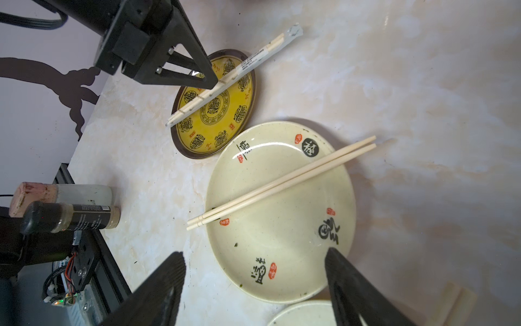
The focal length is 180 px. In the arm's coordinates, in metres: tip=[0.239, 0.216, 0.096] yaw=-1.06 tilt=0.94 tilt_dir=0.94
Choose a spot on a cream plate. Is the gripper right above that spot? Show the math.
Cream plate: pixel (272, 240)
Where the gripper would land: (300, 249)
Offset right in the image ~ -0.027 m
Offset up in the image ~ 0.006 m
Image right, in the arm's axes = (cos(yaw), sin(yaw)) = (cos(-1.06), sin(-1.06)) = (0.489, -0.872)
Image up, in the arm's axes = (-sin(yaw), cos(yaw)) = (0.872, 0.489)
Move = offset right * image right + offset up * image up = -0.027 * (0.489, -0.872) + 0.006 * (0.872, 0.489) = (-0.008, 0.026) m
Target = tip + move = (0.239, 0.216) + (-0.008, 0.026) = (0.231, 0.242) m
Length of the move = sqrt((-0.008)**2 + 0.026**2) = 0.027 m
Lined up (within 0.02 m)? 0.027 >= 0.02, so no
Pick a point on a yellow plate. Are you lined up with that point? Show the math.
Yellow plate: pixel (201, 135)
Where the gripper would land: (300, 249)
Offset right in the image ~ -0.129 m
Offset up in the image ~ 0.133 m
Image right, in the arm's axes = (cos(yaw), sin(yaw)) = (cos(-1.06), sin(-1.06)) = (0.489, -0.872)
Image up, in the arm's axes = (-sin(yaw), cos(yaw)) = (0.872, 0.489)
Move = offset right * image right + offset up * image up = -0.129 * (0.489, -0.872) + 0.133 * (0.872, 0.489) = (0.053, 0.178) m
Target = tip + move = (0.239, 0.216) + (0.053, 0.178) = (0.292, 0.394) m
Length of the move = sqrt(0.053**2 + 0.178**2) = 0.186 m
Lined up (within 0.02 m)? 0.186 >= 0.02, so no
